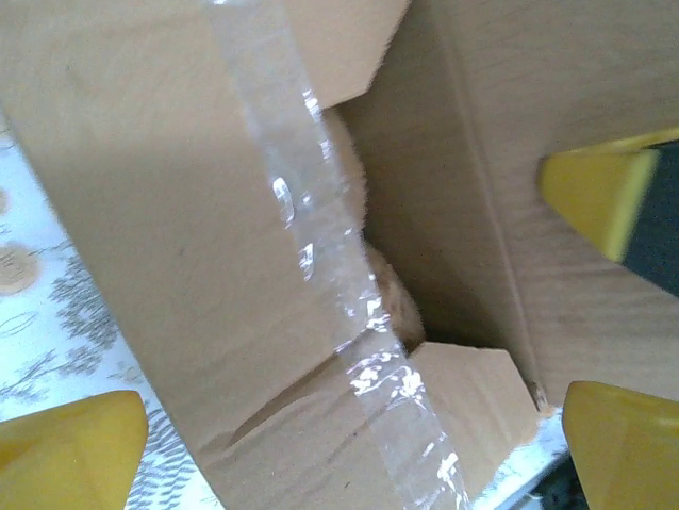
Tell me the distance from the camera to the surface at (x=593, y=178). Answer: 0.127 m
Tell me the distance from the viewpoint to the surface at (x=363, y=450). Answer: 0.140 m
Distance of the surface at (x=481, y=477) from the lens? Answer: 0.169 m
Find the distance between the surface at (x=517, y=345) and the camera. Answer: 0.190 m
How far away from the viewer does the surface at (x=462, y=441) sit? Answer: 0.164 m
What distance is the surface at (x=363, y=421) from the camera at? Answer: 0.141 m
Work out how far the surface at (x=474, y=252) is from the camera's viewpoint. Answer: 0.185 m
